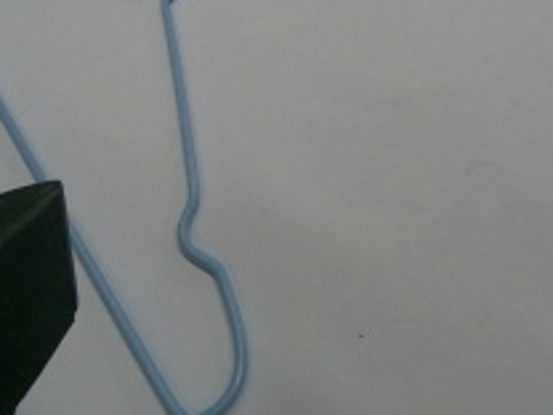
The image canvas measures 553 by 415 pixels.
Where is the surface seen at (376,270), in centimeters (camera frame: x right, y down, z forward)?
(3.8, 2.4, 22.0)

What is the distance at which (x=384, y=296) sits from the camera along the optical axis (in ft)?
0.703

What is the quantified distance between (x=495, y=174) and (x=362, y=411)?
0.355ft

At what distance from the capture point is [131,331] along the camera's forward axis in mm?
221

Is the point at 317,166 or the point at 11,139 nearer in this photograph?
the point at 317,166

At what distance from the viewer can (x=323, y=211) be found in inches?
9.25

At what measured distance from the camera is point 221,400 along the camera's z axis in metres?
0.204

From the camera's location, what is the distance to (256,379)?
0.677 feet

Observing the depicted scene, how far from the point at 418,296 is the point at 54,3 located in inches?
9.97

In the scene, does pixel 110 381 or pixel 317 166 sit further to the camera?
pixel 317 166

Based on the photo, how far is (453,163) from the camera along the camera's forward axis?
238mm

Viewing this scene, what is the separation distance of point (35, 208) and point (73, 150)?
19.6cm

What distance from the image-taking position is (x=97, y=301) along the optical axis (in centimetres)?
22.9

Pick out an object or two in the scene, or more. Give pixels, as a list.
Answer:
- hanger (176, 83)

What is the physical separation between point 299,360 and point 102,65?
0.180 m

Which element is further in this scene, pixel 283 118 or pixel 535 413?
pixel 283 118

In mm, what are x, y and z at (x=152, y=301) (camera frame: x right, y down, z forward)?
(-47, 36, 226)

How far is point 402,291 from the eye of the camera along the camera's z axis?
21.4 cm
